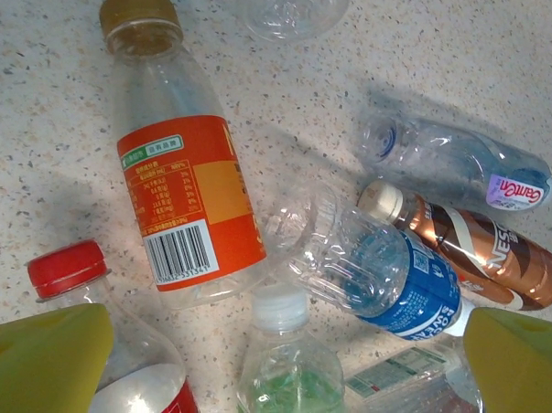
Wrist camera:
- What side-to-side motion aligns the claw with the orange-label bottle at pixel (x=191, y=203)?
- Left by 43 mm
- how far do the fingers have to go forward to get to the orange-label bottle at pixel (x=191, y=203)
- 72 mm
